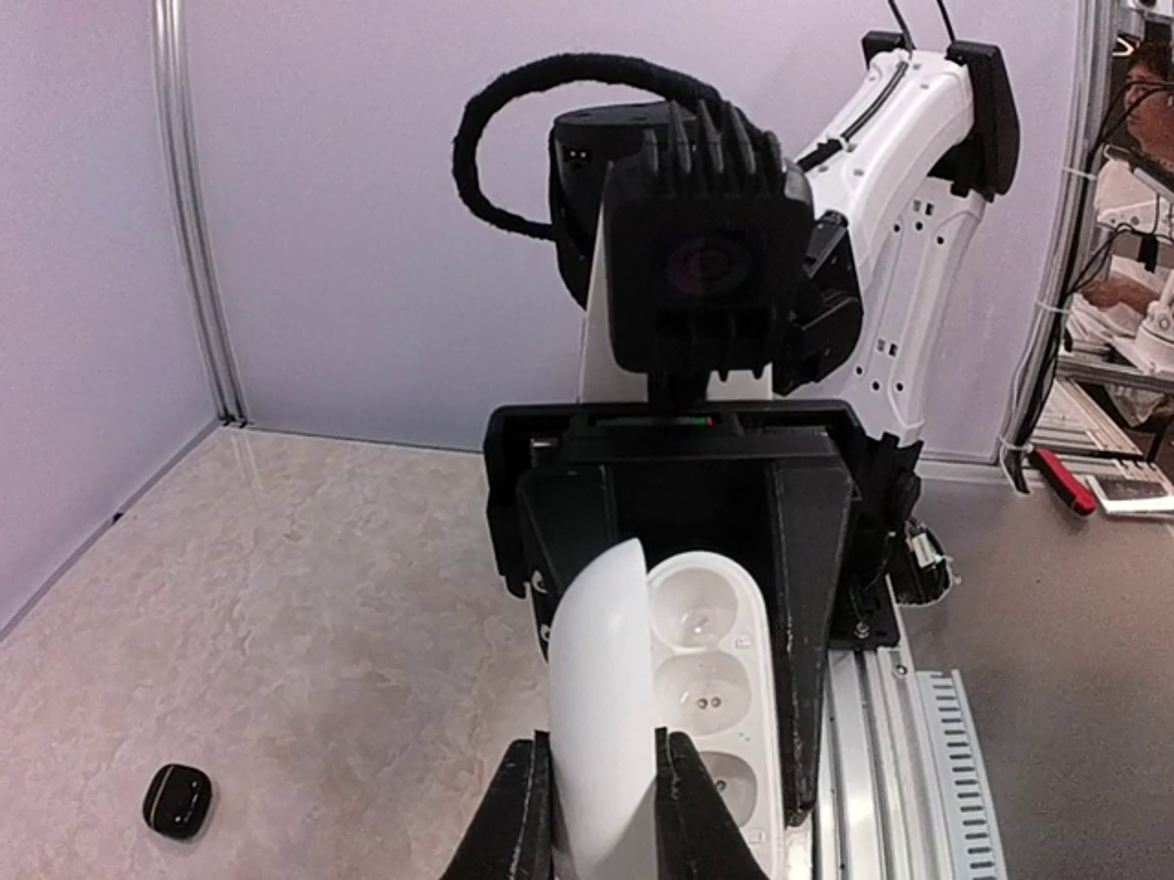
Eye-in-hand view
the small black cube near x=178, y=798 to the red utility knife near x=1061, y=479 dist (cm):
88.9
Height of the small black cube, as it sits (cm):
2.2
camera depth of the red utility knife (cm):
61.8
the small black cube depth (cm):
31.4
